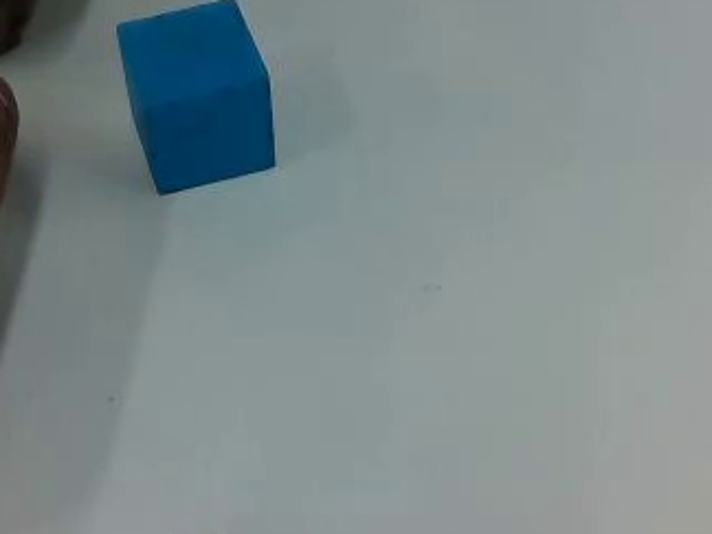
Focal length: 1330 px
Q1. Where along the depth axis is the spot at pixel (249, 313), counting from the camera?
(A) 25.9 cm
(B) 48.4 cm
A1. B

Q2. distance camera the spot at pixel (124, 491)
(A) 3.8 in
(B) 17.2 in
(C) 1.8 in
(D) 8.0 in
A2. B

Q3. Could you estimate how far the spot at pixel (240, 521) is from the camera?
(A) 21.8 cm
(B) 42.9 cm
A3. B

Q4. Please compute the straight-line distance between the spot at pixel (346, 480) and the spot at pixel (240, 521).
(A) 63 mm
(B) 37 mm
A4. B

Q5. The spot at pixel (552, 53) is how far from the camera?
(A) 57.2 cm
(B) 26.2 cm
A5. A

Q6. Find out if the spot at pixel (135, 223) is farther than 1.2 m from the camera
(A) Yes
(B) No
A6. B

